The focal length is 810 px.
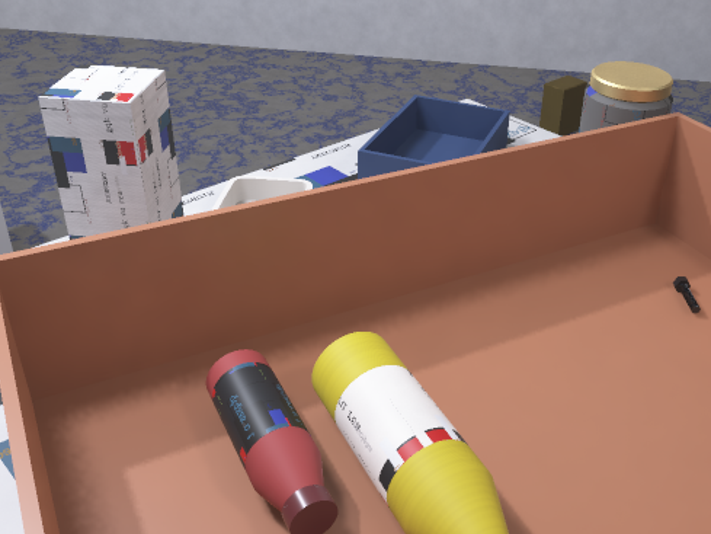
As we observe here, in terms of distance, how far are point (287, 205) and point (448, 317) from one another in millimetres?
169

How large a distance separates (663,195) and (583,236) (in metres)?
0.097

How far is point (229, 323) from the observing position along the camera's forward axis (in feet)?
2.098

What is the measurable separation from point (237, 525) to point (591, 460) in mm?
233

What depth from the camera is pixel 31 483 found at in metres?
0.383

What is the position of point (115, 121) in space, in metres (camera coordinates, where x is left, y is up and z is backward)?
(0.173, 0.106, -0.604)

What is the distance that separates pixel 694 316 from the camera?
673mm

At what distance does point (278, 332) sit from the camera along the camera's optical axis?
663 millimetres

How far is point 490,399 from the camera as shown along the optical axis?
0.593 metres

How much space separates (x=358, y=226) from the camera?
645 millimetres

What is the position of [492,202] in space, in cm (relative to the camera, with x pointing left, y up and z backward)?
(-11.8, 5.5, -69.4)

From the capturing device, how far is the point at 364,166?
85.5 cm

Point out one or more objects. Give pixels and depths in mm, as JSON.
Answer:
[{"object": "bottle", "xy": [272, 441], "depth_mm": 502}, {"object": "box", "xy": [112, 149], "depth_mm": 617}]

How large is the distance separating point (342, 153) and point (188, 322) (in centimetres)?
38.3

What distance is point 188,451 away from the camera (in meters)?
0.557
